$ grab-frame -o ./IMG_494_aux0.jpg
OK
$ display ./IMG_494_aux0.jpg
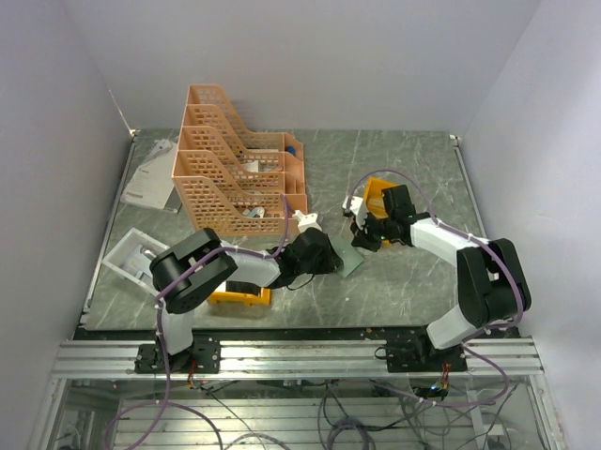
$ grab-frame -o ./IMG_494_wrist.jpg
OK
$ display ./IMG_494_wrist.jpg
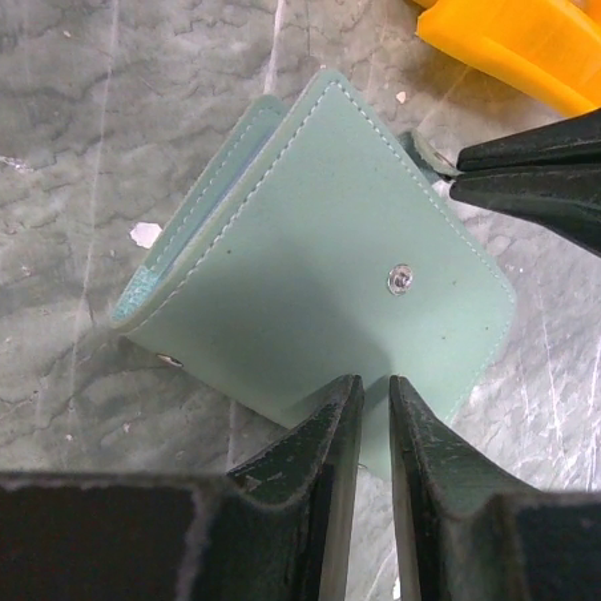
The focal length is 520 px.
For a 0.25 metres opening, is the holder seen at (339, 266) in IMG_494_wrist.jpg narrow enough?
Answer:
yes
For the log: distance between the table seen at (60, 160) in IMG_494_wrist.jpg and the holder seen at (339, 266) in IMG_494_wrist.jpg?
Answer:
roughly 0.067 metres
